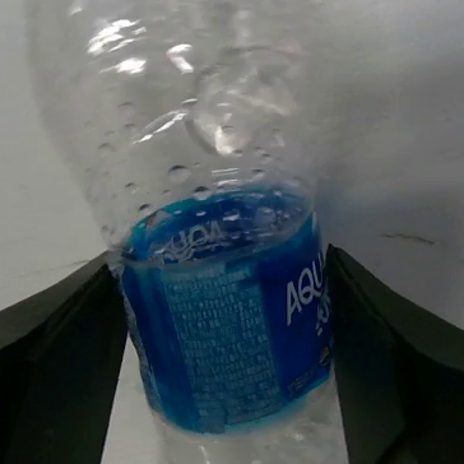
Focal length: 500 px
How wide is the blue label, so I know how far to open the claw? Tell me briefly. 4.7 centimetres
As seen in the photo, which lies farther from the camera: the blue-labelled bottle or the blue label? Tell me briefly. The farther one is the blue-labelled bottle.
